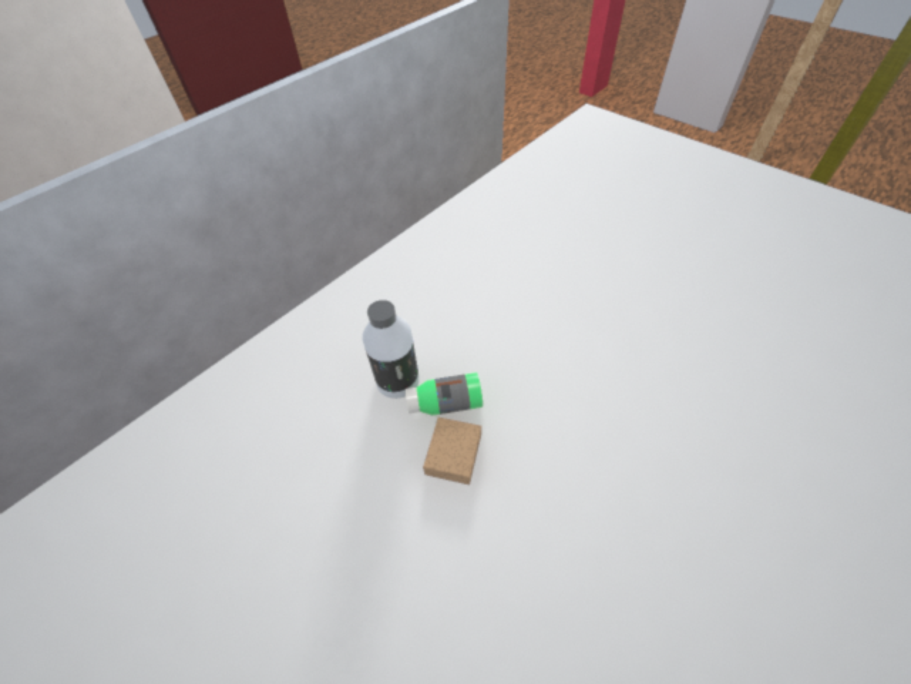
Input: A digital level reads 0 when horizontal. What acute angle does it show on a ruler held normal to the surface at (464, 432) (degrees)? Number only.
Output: 90
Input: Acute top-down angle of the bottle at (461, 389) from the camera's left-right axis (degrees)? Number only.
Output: 9
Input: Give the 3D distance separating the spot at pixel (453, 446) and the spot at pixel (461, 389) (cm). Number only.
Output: 7
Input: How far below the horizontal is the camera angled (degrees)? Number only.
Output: 52
